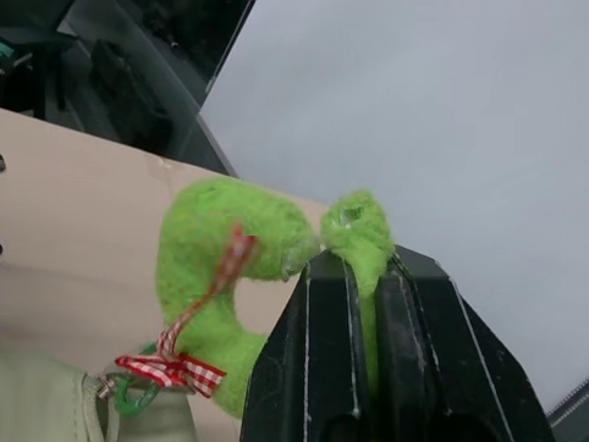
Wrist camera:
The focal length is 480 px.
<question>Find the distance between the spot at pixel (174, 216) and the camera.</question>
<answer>0.115 meters.</answer>
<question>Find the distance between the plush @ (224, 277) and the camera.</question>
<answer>0.112 meters.</answer>
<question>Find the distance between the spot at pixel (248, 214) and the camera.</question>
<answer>0.108 meters.</answer>
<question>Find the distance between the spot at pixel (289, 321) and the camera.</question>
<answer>0.072 meters.</answer>
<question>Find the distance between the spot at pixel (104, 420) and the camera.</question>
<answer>0.173 meters.</answer>
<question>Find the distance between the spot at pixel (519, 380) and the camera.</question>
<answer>0.061 meters.</answer>
